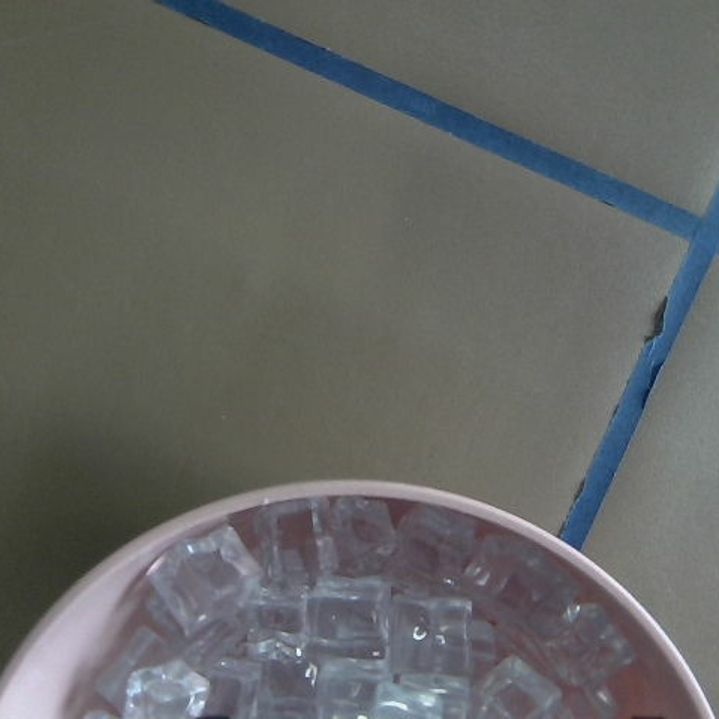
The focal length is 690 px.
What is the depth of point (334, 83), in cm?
26.7
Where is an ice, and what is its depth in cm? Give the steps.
Pixel: (207, 575)
Edge pixels: (167, 604), (247, 550)
Size in the image = sqrt((247 - 167)**2 + (604 - 550)**2) = 97 px
Real size ~ 3.1 cm
Depth = focal length * real size / size in the image = 690 * 3.1 / 97 = 22.1 cm
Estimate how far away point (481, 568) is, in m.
0.21
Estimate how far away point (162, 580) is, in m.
0.21
